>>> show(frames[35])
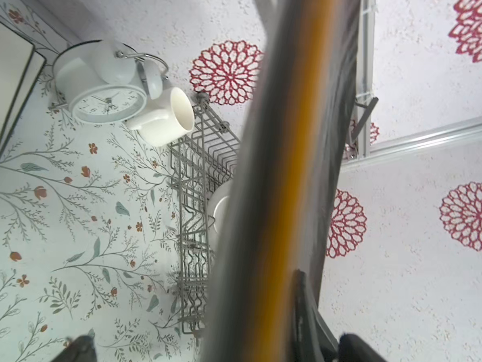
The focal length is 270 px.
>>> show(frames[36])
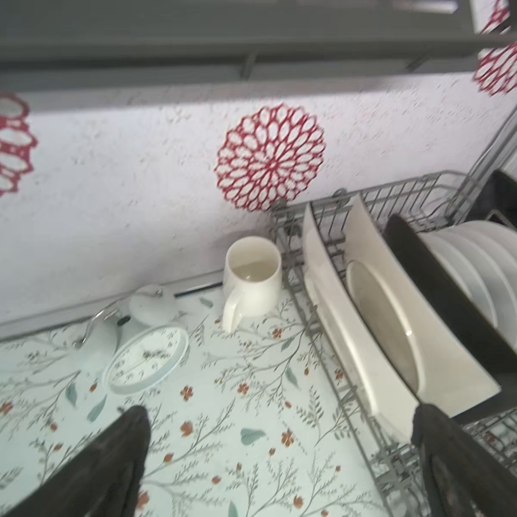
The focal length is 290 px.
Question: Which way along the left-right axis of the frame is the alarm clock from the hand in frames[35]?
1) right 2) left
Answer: 2

